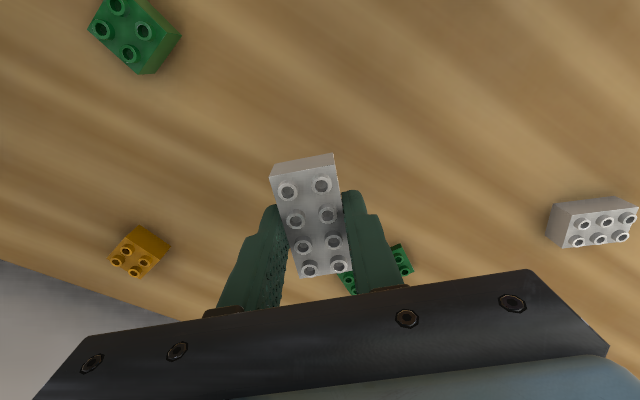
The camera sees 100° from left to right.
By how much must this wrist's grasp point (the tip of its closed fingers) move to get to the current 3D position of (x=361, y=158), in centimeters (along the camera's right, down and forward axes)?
(3.4, -3.8, 5.2)

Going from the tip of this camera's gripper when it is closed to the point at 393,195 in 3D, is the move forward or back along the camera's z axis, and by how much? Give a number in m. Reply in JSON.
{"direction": "forward", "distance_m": 0.066}

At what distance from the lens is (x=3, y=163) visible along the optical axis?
20.7cm

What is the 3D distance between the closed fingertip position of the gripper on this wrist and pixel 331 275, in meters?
0.123

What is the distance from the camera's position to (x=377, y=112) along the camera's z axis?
189 mm

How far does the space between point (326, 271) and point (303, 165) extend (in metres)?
0.062

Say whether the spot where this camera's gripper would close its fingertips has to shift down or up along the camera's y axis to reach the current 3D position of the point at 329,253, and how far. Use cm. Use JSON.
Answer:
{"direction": "down", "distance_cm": 2.2}

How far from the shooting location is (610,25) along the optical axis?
16.6cm

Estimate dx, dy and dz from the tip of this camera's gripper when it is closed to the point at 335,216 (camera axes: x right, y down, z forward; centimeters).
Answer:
(1.0, 0.1, -2.1)

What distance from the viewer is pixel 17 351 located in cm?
23.0

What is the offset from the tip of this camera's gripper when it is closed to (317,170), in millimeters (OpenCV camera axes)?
(1, -21, -27)

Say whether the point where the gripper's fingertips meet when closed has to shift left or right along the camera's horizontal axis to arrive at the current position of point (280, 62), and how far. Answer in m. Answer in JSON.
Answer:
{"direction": "left", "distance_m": 0.023}

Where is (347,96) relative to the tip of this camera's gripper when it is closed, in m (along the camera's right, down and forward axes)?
(0.021, -0.078, 0.032)

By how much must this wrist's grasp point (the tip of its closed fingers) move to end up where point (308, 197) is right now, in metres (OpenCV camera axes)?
(-0.003, -0.008, -0.021)

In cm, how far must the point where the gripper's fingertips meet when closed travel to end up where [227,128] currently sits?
9.6

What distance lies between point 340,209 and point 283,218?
2.9 cm

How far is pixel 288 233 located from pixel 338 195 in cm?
3.3

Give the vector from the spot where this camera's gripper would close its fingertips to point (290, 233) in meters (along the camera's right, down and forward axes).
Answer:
(-0.013, 0.010, -0.012)

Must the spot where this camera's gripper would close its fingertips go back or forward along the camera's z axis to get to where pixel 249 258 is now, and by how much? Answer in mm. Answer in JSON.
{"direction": "back", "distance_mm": 45}

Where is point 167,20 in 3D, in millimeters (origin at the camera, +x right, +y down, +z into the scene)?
(-93, -109, 165)
